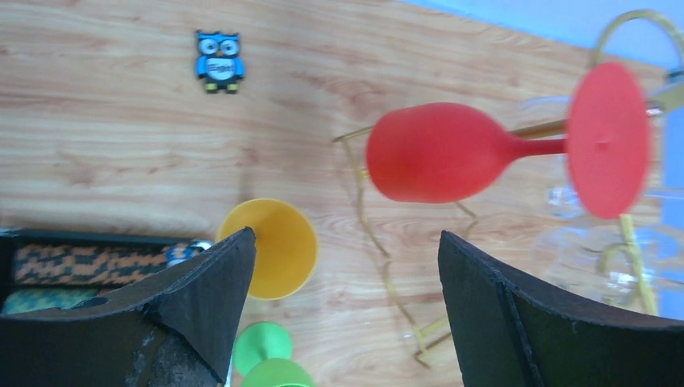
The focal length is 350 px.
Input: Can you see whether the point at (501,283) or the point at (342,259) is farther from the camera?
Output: The point at (342,259)
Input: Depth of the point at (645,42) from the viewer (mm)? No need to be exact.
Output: 613 millimeters
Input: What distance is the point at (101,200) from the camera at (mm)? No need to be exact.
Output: 384 millimeters
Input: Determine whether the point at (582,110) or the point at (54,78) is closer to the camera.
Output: The point at (582,110)
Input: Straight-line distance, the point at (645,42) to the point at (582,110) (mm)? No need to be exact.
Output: 662 millimeters
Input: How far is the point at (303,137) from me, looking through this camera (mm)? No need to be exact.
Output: 459 millimeters
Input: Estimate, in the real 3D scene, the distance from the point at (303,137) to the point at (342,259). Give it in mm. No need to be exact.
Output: 173 millimeters
